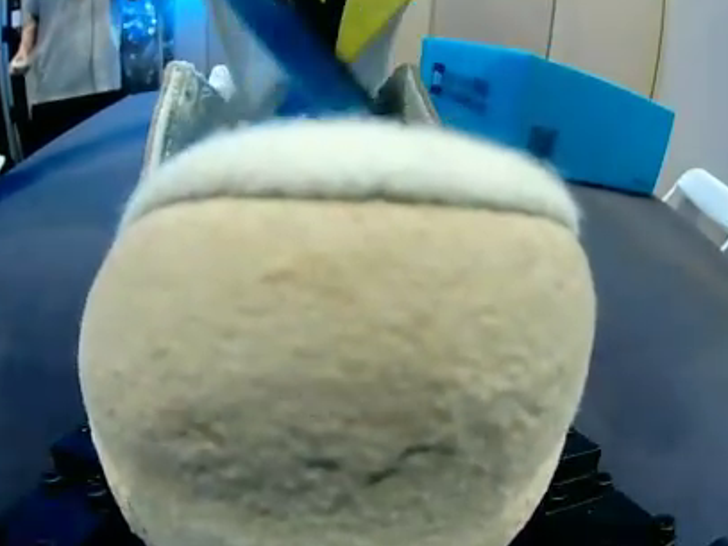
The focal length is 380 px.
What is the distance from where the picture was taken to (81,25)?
825mm

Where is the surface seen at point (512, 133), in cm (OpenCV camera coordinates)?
(17.1, -15.7, 38.5)

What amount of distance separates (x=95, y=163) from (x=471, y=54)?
19.66 inches

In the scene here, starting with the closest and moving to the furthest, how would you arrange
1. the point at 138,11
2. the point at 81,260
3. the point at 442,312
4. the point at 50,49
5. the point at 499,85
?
1. the point at 442,312
2. the point at 81,260
3. the point at 499,85
4. the point at 50,49
5. the point at 138,11

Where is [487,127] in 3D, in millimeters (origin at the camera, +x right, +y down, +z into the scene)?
(159, -181, 434)

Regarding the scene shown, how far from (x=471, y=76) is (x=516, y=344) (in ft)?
1.664

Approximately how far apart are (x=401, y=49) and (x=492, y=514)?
229.2 centimetres

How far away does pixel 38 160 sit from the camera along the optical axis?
0.357m

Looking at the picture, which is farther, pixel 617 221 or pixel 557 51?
pixel 557 51

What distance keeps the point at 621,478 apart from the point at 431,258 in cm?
15.5

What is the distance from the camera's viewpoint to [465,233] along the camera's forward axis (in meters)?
0.050

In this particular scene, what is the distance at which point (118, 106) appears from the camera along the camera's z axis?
62.3cm

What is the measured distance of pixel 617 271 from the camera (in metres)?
0.257

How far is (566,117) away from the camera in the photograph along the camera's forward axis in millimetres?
366

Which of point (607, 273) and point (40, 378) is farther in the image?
point (607, 273)

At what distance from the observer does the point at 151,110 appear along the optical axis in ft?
1.872

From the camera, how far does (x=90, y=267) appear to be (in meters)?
0.192
